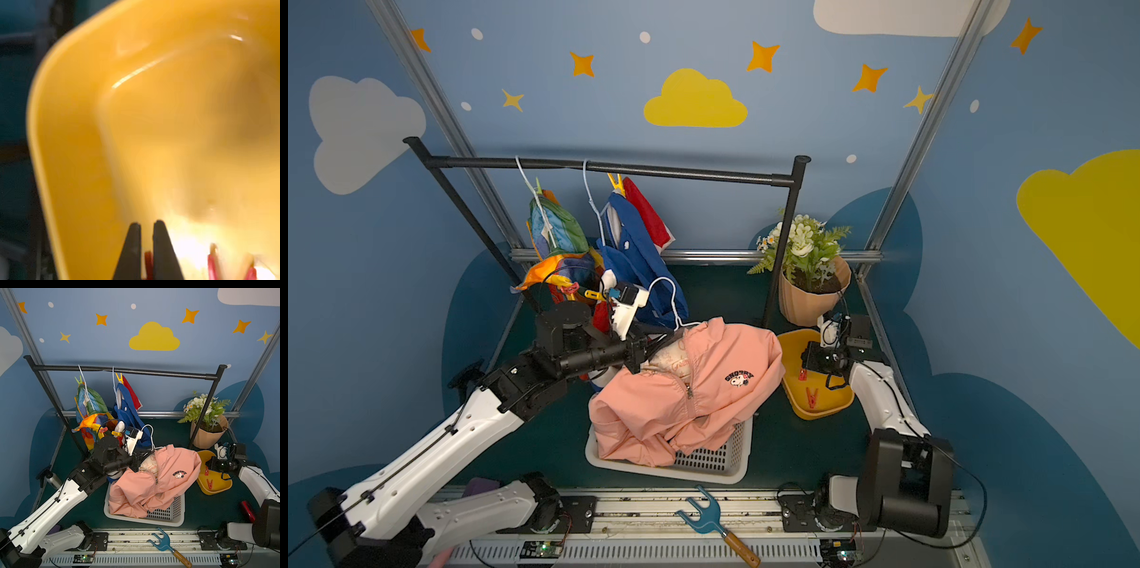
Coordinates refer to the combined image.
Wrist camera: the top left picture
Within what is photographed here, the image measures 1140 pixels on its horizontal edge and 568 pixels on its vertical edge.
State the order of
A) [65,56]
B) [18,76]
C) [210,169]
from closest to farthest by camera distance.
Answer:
1. [65,56]
2. [210,169]
3. [18,76]

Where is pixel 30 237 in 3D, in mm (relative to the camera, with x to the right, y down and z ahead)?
(-93, 75, 201)

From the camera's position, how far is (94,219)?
16.0 centimetres

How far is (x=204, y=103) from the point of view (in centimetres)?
16.1

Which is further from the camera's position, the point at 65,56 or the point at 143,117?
the point at 143,117

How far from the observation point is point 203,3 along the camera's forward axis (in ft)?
0.41

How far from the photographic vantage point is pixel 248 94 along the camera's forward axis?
15.0cm

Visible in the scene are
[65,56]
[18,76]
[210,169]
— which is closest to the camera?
[65,56]

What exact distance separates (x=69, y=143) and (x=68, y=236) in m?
0.05

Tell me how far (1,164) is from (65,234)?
6.5cm

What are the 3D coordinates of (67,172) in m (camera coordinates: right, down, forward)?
(-0.047, 0.019, 0.151)

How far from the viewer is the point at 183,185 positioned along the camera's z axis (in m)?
0.17

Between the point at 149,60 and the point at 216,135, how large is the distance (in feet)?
0.24

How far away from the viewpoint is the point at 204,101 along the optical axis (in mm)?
161

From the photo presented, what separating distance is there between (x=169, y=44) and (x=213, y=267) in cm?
15.0

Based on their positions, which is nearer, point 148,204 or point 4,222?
point 148,204

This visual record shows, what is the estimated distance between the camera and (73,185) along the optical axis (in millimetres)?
152

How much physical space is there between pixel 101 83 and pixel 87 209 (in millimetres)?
87

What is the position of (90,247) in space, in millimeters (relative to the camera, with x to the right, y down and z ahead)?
(-31, 62, 150)

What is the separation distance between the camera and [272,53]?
0.455 ft

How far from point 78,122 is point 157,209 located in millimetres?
87

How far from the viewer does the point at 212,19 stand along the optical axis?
0.14 meters

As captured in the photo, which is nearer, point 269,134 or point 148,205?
point 269,134
